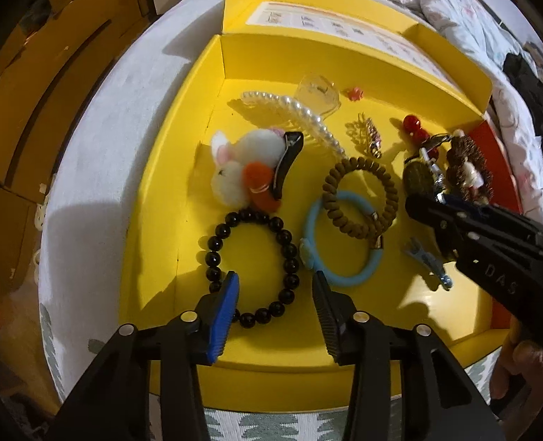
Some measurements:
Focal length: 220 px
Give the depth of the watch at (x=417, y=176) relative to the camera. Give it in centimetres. about 13.1 centimetres
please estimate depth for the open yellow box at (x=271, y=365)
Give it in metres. about 0.114 metres
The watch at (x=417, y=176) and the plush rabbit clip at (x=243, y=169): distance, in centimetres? about 12.4 centimetres
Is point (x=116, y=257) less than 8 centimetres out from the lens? nope
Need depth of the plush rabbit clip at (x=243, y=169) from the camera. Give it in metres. about 0.113 metres
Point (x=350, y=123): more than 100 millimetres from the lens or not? yep
